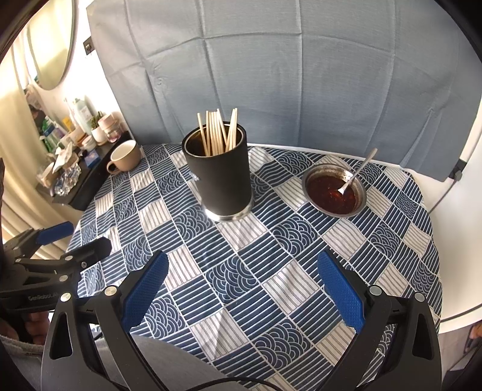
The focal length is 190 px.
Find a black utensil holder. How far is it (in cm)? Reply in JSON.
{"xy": [221, 177], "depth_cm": 28.6}
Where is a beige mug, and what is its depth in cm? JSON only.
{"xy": [126, 156], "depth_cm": 46.7}
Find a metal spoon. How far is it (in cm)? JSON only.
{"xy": [369, 158], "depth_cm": 35.3}
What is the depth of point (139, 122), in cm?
52.5
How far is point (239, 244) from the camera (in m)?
0.338
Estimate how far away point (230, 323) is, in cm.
25.2
